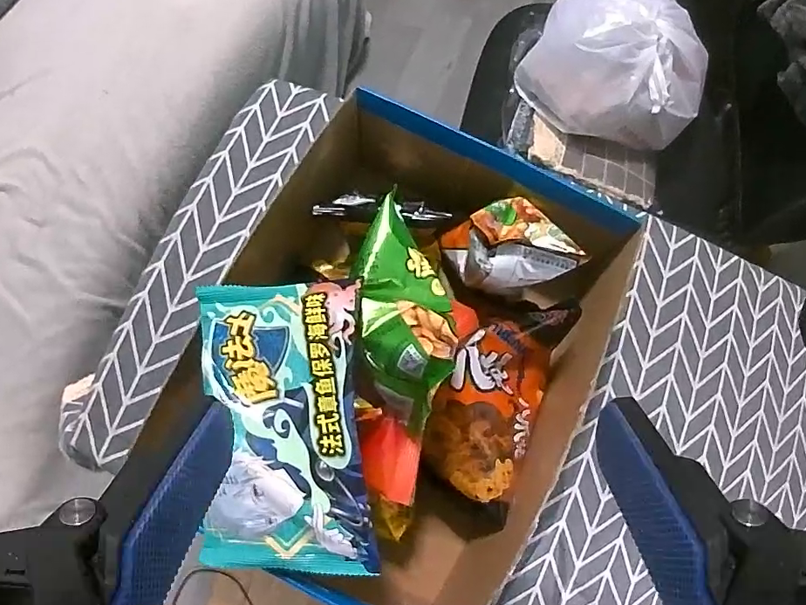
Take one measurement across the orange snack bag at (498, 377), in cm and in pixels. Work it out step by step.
Physical span: about 12.2 cm
Endpoints: (457, 489), (523, 312)
Span in the image = sqrt((523 - 457)^2 + (489 - 312)^2) = 189 px
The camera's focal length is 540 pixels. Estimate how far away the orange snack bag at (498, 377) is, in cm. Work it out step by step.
Distance = focal length * physical span / span in the image = 540 * 12.2 / 189 = 34.9 cm
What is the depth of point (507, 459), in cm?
31.6
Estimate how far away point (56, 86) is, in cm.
77.5
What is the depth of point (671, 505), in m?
0.082
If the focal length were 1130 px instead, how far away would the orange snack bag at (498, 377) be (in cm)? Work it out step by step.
Distance = focal length * physical span / span in the image = 1130 * 12.2 / 189 = 72.9 cm
